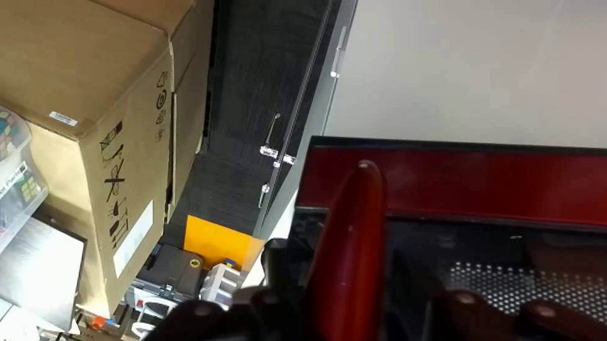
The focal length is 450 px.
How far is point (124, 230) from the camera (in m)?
1.171
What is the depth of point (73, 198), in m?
0.911
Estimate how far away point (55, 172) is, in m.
0.862
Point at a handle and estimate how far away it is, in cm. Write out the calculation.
Pixel: (352, 289)
Edge pixels: (313, 263), (383, 268)
Span in the image = sqrt((383 - 313)^2 + (268 - 263)^2) = 70 px
Physical span ≈ 2.5 cm
Distance = focal length * physical span / span in the image = 450 * 2.5 / 70 = 16.1 cm
